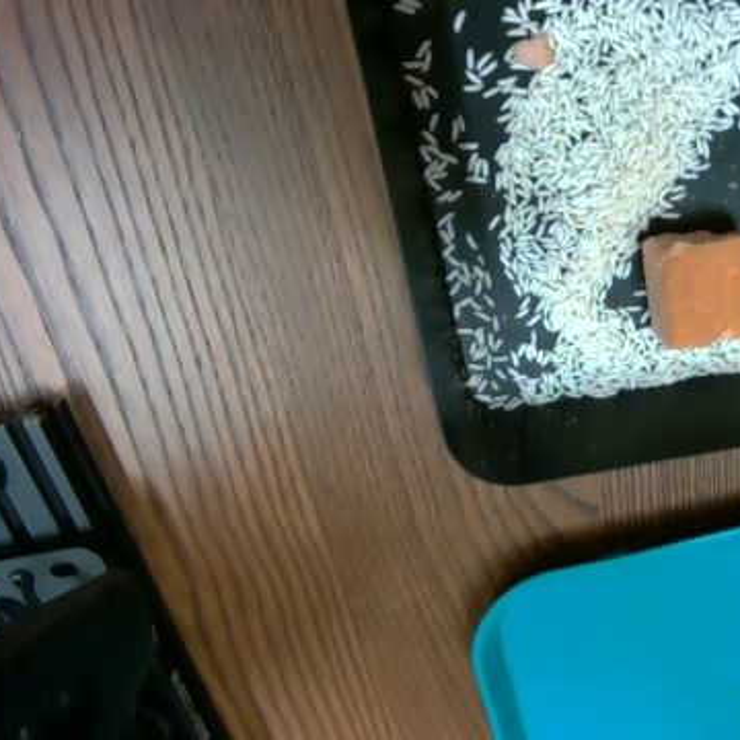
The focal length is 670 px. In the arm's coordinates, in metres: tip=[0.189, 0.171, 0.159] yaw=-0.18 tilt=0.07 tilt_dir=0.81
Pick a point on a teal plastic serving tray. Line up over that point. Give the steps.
Teal plastic serving tray: pixel (625, 644)
Going straight down, the gripper lands at: (447, 291)
Gap right in the picture ~ 0.086 m
Gap up in the picture ~ -0.177 m
Picture right, in the arm's axes = (cos(yaw), sin(yaw)) = (cos(-0.18), sin(-0.18)) = (0.984, -0.179)
Picture up, in the arm's axes = (-sin(yaw), cos(yaw)) = (0.179, 0.984)
Move = gap right * picture right + gap up * picture up = 0.086 * (0.984, -0.179) + (-0.177) * (0.179, 0.984) = (0.053, -0.190) m
New position = tip + move = (0.189, 0.171) + (0.053, -0.190) = (0.242, -0.019) m
Distance to move = sqrt(0.053**2 + (-0.190)**2) = 0.197 m
Already lined up (within 0.02 m)? 0.197 >= 0.02, so no
